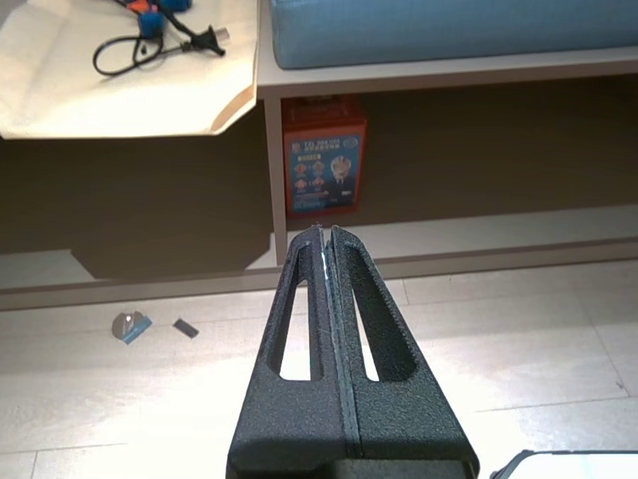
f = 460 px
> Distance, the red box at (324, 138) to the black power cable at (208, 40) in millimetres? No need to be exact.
243 millimetres
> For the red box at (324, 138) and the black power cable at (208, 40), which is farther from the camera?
the red box
